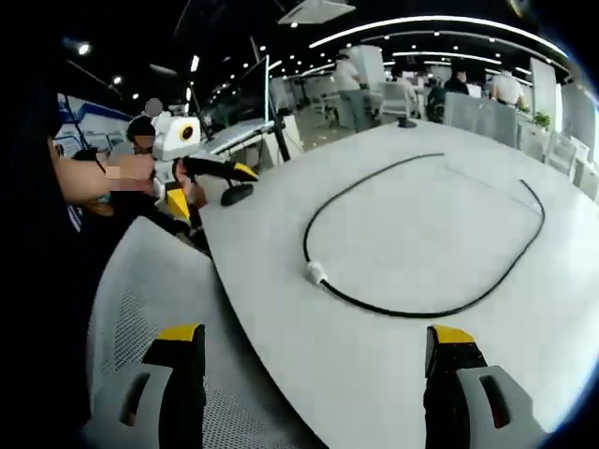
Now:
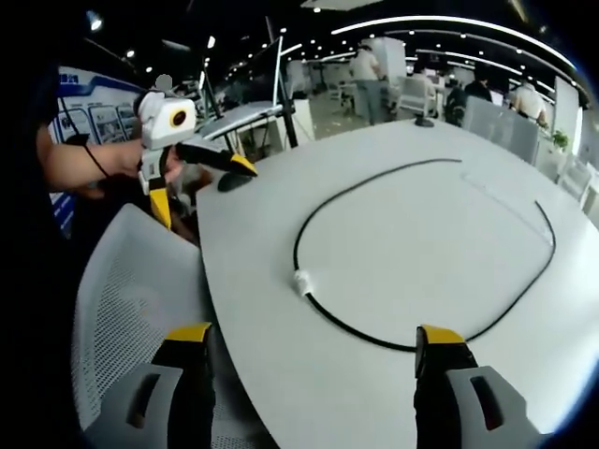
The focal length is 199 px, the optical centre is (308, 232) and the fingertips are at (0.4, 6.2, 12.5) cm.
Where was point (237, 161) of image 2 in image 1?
[240, 169]
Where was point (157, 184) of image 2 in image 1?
[173, 186]
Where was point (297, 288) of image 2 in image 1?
[312, 277]
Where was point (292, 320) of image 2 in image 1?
[311, 305]
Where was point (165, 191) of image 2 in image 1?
[182, 191]
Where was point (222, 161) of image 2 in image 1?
[226, 170]
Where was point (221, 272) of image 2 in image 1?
[235, 274]
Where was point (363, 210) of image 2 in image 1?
[361, 204]
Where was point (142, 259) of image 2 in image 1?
[158, 267]
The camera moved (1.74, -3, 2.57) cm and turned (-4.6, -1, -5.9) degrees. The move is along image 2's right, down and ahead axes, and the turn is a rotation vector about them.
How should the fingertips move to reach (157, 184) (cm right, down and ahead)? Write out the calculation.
Same point in image 1: (173, 186)
Lens distortion: too large to triangulate
Depth by eye ≈ 18.3 cm
Right of the camera ≈ -18.2 cm
Down from the camera ≈ -5.8 cm
From the fingertips = (right, down, depth) - fingertips = (-18.2, -5.8, 18.3) - (0.4, 6.2, 12.5) = (-18.6, -12.0, 5.8) cm
Between the fingers? no
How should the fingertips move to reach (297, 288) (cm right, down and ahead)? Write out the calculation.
Same point in image 1: (312, 277)
Lens distortion: small
Corrected for the turn = (312, 277) rotated by (4.6, 1, 5.9) degrees = (312, 261)
Parallax in y = 261 - 288 = -27 px
Pixels from centre = 261 - 232 = 29 px
Depth = (focal length · move down - pixels from centre · move ahead) / parallax = (199 · (-3) - 29 · 2.57) / (-27) = (-597 - 74.53) / (-27) = -671.53 / (-27) = 24.9 cm
Right of the camera ≈ -1.4 cm
Down from the camera ≈ 7.3 cm
From the fingertips = (right, down, depth) - fingertips = (-1.4, 7.3, 24.9) - (0.4, 6.2, 12.5) = (-1.8, 1.1, 12.4) cm
Between the fingers? no
